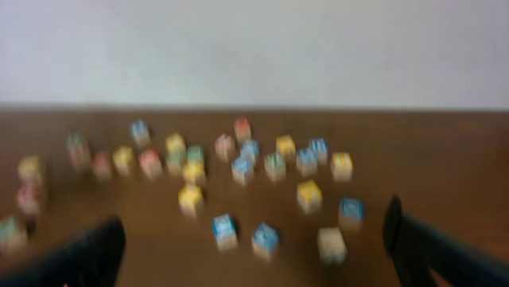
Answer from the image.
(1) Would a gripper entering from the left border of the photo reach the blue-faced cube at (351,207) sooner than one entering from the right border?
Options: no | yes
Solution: no
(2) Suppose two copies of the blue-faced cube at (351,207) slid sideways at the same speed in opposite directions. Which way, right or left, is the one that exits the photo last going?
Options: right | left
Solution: left
